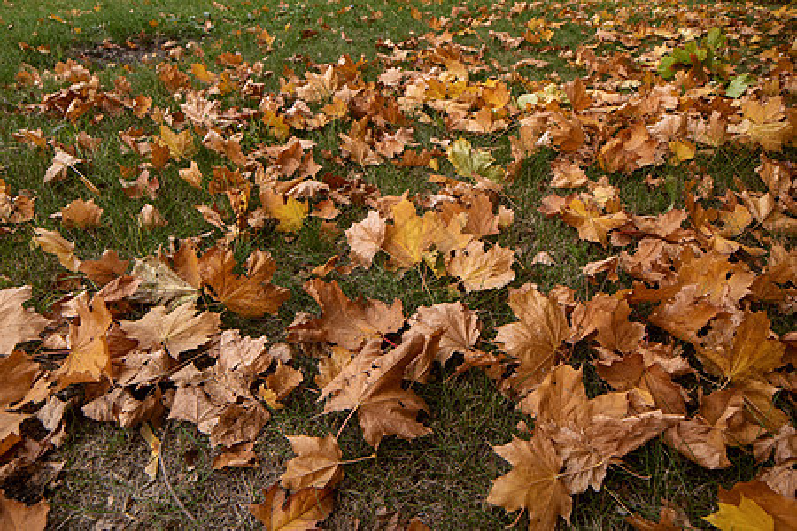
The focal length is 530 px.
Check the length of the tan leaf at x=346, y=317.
15.4 cm
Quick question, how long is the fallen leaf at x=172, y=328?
12.7 cm
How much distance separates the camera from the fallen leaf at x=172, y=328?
71.7 cm
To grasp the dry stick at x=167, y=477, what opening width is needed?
0.5 cm
